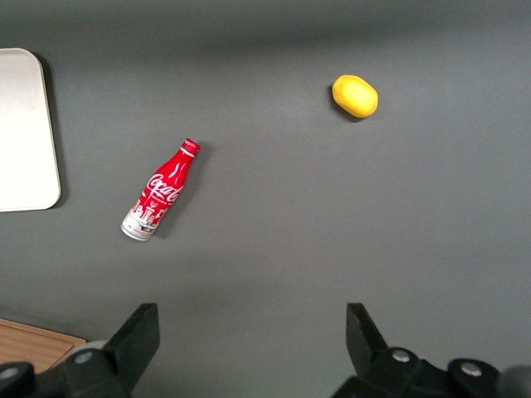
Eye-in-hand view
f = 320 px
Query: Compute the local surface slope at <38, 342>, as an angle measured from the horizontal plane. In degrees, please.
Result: 90
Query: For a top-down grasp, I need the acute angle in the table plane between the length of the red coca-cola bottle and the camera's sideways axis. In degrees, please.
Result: 54
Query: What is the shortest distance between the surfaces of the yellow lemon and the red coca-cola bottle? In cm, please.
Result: 23.0
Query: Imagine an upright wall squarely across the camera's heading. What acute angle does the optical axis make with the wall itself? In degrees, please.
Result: 8
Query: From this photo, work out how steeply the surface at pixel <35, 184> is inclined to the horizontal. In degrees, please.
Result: 1
